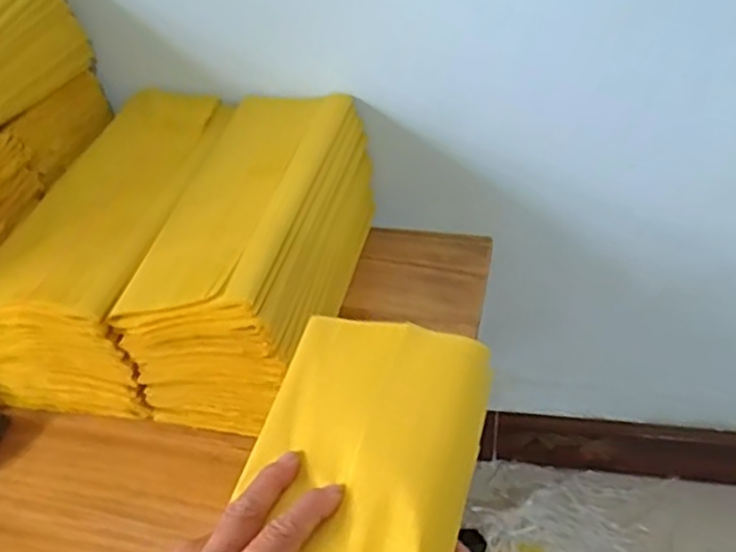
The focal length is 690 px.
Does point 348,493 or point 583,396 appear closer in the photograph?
point 348,493

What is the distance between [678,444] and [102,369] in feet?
2.553

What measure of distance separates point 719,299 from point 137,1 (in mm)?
1136

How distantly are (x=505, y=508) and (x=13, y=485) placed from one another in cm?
65.5

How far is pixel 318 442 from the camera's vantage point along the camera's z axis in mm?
402

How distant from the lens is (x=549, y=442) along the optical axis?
3.226ft

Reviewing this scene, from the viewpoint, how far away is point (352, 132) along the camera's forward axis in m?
0.682

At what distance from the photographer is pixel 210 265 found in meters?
0.501

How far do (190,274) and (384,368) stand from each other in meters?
0.166

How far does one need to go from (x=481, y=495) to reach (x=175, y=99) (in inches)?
26.99

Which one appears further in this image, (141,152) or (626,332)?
(626,332)

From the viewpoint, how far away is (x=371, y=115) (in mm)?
724

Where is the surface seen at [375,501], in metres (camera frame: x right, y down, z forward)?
(0.004, 0.118, 0.360)

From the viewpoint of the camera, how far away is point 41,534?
1.645ft

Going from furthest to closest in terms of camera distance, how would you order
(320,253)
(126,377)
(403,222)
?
(403,222), (320,253), (126,377)

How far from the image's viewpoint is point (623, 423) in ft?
3.069

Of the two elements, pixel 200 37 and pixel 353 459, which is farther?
pixel 200 37

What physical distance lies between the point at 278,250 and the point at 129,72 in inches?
17.34

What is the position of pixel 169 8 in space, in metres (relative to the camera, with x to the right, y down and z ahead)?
(-0.388, -0.523, 1.346)

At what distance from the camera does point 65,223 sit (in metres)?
0.575

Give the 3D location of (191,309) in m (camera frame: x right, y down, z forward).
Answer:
(-0.121, 0.023, 0.472)

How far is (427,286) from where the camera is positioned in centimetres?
66.8

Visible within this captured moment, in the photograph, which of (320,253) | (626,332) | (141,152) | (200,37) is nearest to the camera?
(320,253)
